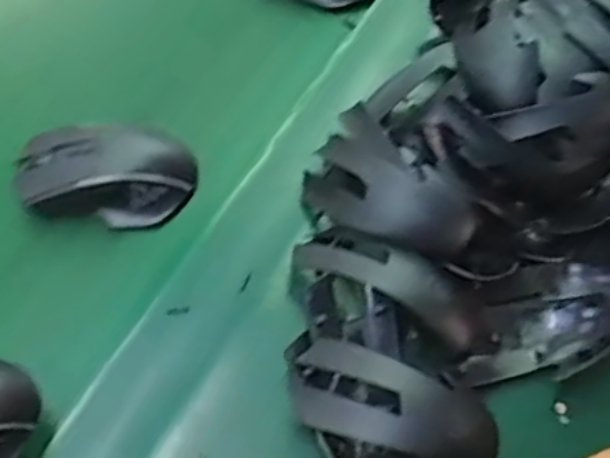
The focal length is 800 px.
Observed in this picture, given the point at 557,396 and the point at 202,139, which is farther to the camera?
the point at 202,139

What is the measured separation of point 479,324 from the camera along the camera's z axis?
0.485 meters

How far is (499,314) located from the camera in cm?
49.7

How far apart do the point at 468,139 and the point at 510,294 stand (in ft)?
0.353

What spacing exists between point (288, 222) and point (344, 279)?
75mm

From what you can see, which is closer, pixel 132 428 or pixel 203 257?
pixel 132 428

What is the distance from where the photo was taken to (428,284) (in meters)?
0.465

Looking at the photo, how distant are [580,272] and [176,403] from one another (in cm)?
25.3

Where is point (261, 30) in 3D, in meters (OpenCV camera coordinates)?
(-0.035, -0.159, 0.642)

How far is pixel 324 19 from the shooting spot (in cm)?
64.3

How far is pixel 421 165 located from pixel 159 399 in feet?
0.699

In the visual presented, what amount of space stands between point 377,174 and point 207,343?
0.148 meters

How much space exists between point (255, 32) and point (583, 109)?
261 mm

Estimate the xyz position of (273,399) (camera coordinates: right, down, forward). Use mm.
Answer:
(-18, 97, 454)

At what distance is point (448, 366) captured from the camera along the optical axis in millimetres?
473

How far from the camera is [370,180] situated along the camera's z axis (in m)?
0.503

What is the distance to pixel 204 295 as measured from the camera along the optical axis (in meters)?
0.503

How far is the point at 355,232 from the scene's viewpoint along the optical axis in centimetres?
49.7

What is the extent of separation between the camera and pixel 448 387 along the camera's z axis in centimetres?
44.5

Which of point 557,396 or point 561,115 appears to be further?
point 561,115

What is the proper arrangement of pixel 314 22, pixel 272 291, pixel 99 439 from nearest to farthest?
1. pixel 99 439
2. pixel 272 291
3. pixel 314 22

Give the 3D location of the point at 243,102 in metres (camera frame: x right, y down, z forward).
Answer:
(-0.053, -0.110, 0.690)

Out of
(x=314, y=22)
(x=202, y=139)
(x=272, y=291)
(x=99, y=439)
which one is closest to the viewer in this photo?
(x=99, y=439)
